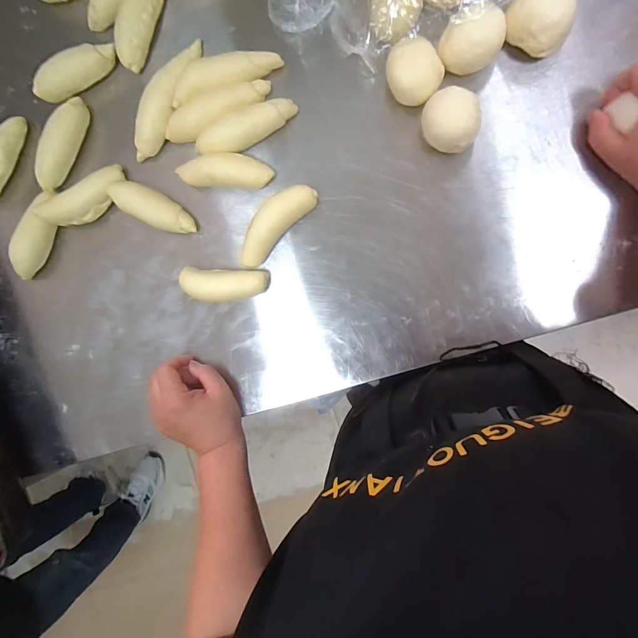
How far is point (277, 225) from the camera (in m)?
0.382
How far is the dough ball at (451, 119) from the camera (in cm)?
36.8
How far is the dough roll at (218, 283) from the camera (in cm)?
40.8
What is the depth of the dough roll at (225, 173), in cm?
40.6
